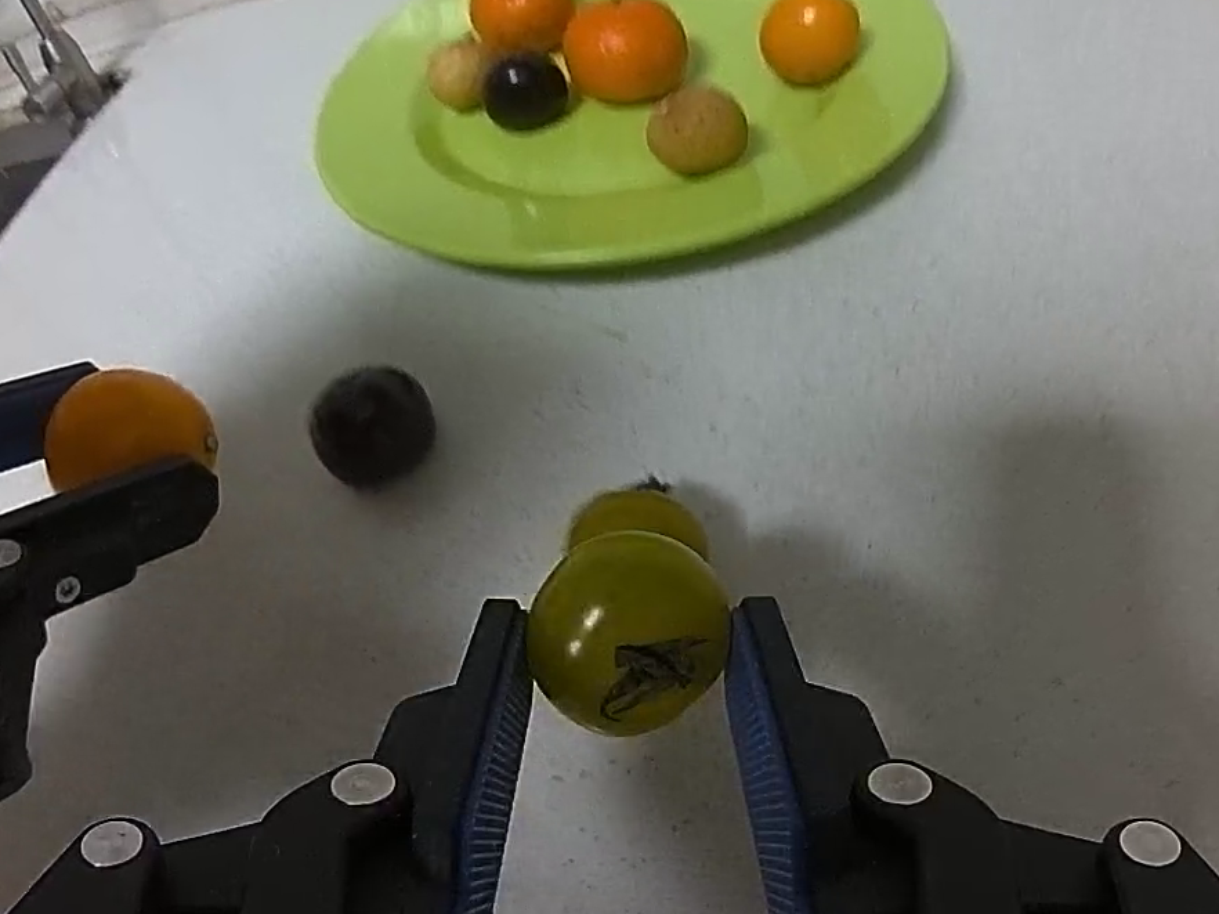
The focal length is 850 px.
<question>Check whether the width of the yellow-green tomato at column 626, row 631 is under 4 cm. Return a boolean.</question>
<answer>true</answer>
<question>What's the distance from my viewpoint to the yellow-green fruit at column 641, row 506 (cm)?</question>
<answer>Estimated at 15.6 cm.</answer>
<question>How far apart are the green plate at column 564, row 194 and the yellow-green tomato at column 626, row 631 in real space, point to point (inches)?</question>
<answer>About 6.6 in, straight-line.</answer>
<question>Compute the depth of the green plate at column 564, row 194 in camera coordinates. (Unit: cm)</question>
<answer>Maybe 24.7 cm.</answer>
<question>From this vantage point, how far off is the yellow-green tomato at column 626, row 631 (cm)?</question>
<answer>Its depth is about 10.8 cm.</answer>
